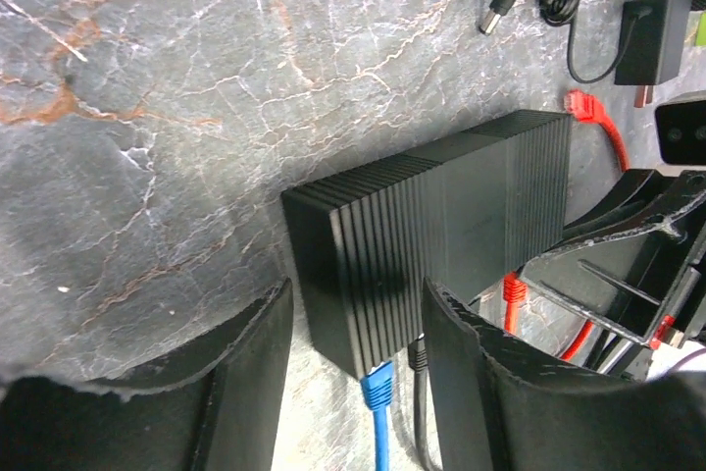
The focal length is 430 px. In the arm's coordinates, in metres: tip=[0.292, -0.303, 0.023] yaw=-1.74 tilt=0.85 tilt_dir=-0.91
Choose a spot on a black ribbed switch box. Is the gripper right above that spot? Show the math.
Black ribbed switch box: at (445, 211)
Going straight down, the gripper lands at: (355, 289)
Gap right in the image ≈ 0.036 m
Gap up in the image ≈ 0.024 m
Image right, in the arm's axes = (cos(yaw), sin(yaw)) = (cos(-1.74), sin(-1.74)) = (-0.168, -0.986)
Image up, in the arm's axes = (-sin(yaw), cos(yaw)) = (0.986, -0.168)
Move = gap right · image right + gap up · image up = 0.036 · (-0.168, -0.986) + 0.024 · (0.986, -0.168) = (0.018, -0.040) m
Target = tip + move = (0.292, -0.303) + (0.018, -0.040) = (0.310, -0.343) m
Length of the move = √(0.018² + (-0.040)²) = 0.044 m
Lined up (within 0.02 m)? 0.044 ≥ 0.02, so no
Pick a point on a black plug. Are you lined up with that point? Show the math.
Black plug: at (488, 22)
Going straight down, the gripper lands at: (355, 289)
Gap right in the image ≈ 0.082 m
Gap up in the image ≈ 0.097 m
Image right, in the arm's axes = (cos(yaw), sin(yaw)) = (cos(-1.74), sin(-1.74)) = (-0.168, -0.986)
Image up, in the arm's axes = (-sin(yaw), cos(yaw)) = (0.986, -0.168)
Move = gap right · image right + gap up · image up = 0.082 · (-0.168, -0.986) + 0.097 · (0.986, -0.168) = (0.082, -0.097) m
Target = tip + move = (0.292, -0.303) + (0.082, -0.097) = (0.374, -0.400) m
Length of the move = √(0.082² + (-0.097)²) = 0.127 m
Lined up (within 0.02 m)? 0.127 ≥ 0.02, so no
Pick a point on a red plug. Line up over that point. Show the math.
Red plug: at (584, 107)
Going straight down, the gripper lands at: (355, 289)
Gap right in the image ≈ 0.178 m
Gap up in the image ≈ 0.063 m
Image right, in the arm's axes = (cos(yaw), sin(yaw)) = (cos(-1.74), sin(-1.74)) = (-0.168, -0.986)
Image up, in the arm's axes = (-sin(yaw), cos(yaw)) = (0.986, -0.168)
Move = gap right · image right + gap up · image up = 0.178 · (-0.168, -0.986) + 0.063 · (0.986, -0.168) = (0.032, -0.186) m
Target = tip + move = (0.292, -0.303) + (0.032, -0.186) = (0.324, -0.489) m
Length of the move = √(0.032² + (-0.186)²) = 0.189 m
Already lined up (within 0.02 m)? 0.189 ≥ 0.02, so no
